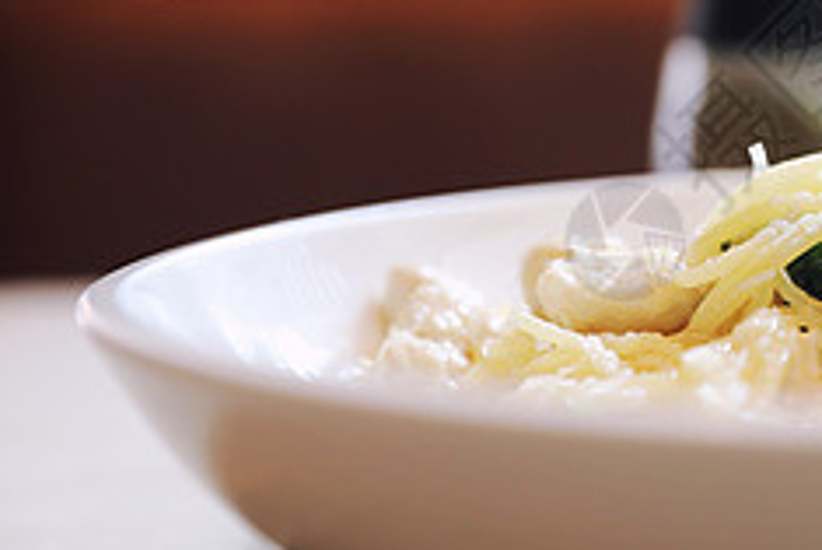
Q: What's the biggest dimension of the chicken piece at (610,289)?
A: 2.6 cm
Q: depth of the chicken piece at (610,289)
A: 44.4 cm
